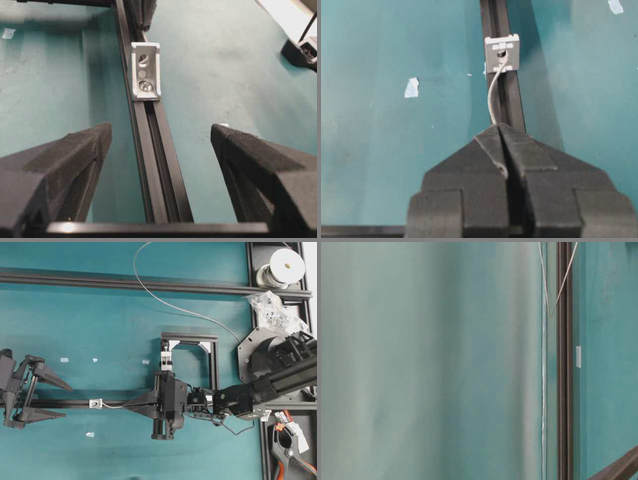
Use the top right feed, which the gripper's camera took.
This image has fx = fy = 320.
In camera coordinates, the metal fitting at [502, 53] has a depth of 19.0 centimeters.
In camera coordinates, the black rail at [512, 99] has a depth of 19.0 centimeters.
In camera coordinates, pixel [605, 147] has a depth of 20.9 centimeters.
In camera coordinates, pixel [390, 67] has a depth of 25.8 centimeters.
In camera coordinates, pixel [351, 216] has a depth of 19.8 centimeters.
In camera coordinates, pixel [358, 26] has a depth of 28.7 centimeters.
